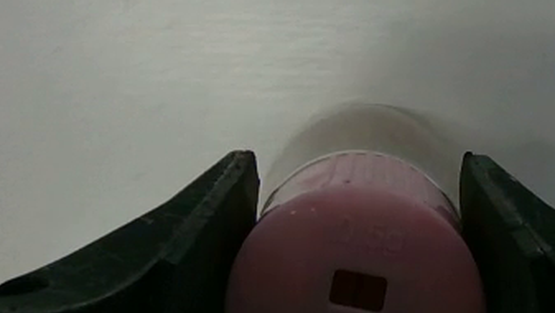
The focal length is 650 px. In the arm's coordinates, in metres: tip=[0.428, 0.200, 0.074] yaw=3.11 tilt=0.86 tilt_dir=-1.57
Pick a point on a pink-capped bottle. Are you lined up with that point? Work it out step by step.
Pink-capped bottle: pixel (356, 310)
Spot straight below the gripper: (356, 167)
Gap right in the image: about 0.003 m
Gap up in the image: about -0.018 m
Image right, in the arm's axes = (cos(yaw), sin(yaw)) = (cos(3.11), sin(3.11)) = (-1.000, 0.032)
Image up, in the arm's axes = (-sin(yaw), cos(yaw)) = (-0.032, -1.000)
Move = gap right * image right + gap up * image up = 0.003 * (-1.000, 0.032) + (-0.018) * (-0.032, -1.000) = (-0.002, 0.018) m
Goal = tip + move = (0.428, 0.200) + (-0.002, 0.018) = (0.426, 0.218) m
Length of the move = sqrt((-0.002)^2 + 0.018^2) = 0.018 m
Lined up (within 0.02 m)? 0.018 < 0.02, so yes
